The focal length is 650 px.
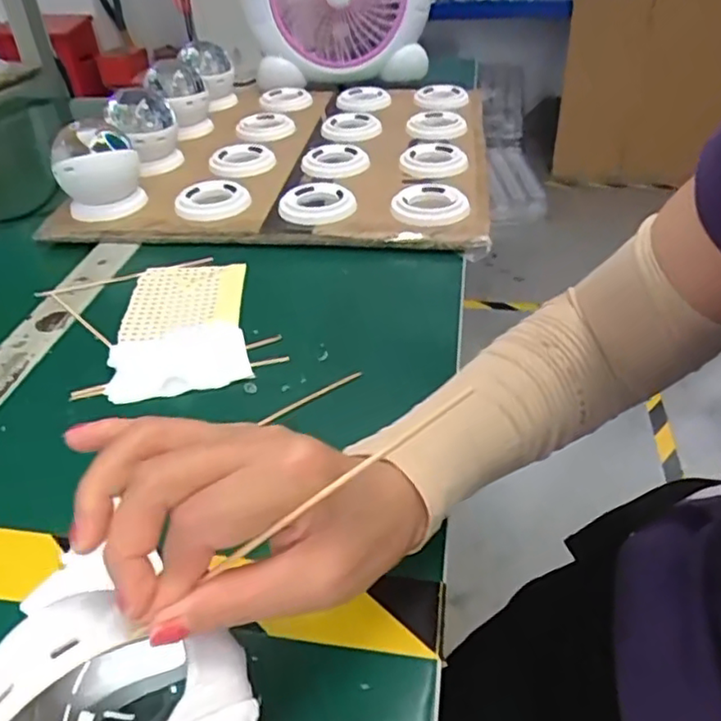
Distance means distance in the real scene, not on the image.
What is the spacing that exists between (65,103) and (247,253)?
3.026 ft

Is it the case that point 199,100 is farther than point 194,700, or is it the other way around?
point 199,100

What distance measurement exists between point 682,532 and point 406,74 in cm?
82.1

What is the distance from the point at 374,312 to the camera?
499mm

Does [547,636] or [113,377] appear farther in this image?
[547,636]

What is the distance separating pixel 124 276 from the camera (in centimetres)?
57.1

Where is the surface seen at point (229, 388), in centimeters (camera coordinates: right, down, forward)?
(-8.8, 1.9, 43.6)

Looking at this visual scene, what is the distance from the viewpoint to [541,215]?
8.337 ft

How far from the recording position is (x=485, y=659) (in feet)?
1.635

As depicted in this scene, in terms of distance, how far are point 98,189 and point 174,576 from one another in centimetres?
52.7

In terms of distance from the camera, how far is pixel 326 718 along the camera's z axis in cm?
26.9

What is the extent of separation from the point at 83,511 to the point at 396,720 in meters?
0.155

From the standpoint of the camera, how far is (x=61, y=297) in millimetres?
543

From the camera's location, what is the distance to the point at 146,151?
0.714 meters

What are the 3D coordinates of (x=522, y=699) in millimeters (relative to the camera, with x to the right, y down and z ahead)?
(119, 249, 474)

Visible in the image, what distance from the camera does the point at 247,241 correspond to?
59.8 centimetres

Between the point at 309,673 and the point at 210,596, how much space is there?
0.095 metres

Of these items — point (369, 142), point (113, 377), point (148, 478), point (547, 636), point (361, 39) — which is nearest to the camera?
point (148, 478)

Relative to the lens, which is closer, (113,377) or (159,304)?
(113,377)

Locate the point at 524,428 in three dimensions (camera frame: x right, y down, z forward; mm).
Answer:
(81, 33, 319)

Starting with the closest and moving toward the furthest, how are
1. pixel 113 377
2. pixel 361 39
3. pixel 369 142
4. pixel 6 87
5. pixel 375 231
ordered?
pixel 113 377, pixel 375 231, pixel 369 142, pixel 361 39, pixel 6 87

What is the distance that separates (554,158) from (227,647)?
2.737 m

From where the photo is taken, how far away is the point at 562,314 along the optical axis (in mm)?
371
